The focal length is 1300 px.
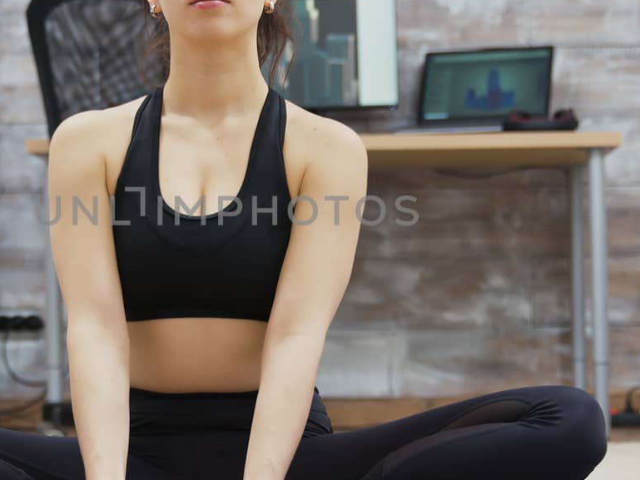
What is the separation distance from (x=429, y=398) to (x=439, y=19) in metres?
1.19

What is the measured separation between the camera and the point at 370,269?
410 centimetres

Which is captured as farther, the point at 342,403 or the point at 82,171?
the point at 342,403

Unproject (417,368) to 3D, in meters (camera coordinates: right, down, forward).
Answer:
(0.30, 0.40, 4.11)

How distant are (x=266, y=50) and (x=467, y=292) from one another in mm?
2504

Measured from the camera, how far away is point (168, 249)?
1.46 meters

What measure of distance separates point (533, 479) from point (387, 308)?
8.90 ft

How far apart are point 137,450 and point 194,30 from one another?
0.49m

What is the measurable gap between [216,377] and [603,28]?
294cm

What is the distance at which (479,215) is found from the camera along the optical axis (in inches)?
161

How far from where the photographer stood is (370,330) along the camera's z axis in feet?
13.5

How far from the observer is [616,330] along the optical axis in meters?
4.13

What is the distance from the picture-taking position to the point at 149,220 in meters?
1.47

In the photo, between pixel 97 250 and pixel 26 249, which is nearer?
pixel 97 250

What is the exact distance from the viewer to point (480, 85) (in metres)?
3.95

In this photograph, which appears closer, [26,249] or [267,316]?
[267,316]

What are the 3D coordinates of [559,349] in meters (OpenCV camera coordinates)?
(0.74, 0.34, 4.12)

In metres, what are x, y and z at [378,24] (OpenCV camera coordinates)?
(0.18, -0.66, 3.98)

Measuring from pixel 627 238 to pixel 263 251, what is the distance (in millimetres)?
2847

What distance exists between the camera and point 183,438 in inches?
59.1

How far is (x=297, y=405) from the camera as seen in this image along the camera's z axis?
1.38 m
